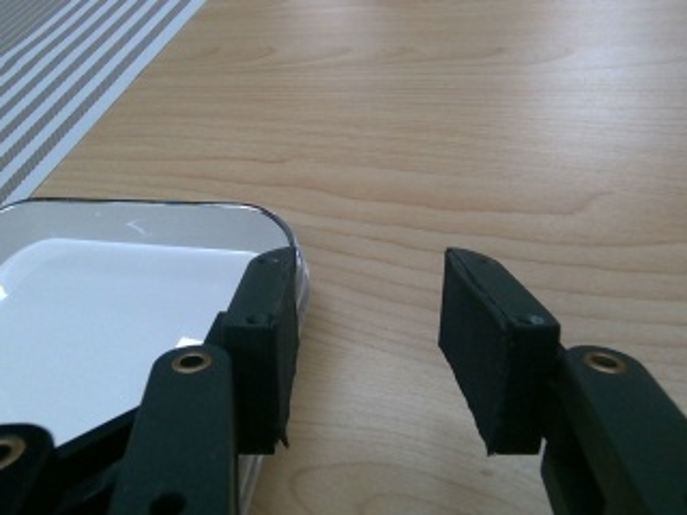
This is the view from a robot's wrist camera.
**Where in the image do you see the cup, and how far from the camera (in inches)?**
I don't see the cup anywhere in the frame.

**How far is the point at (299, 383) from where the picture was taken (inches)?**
6.1 inches

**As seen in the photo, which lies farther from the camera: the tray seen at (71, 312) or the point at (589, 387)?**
the tray seen at (71, 312)

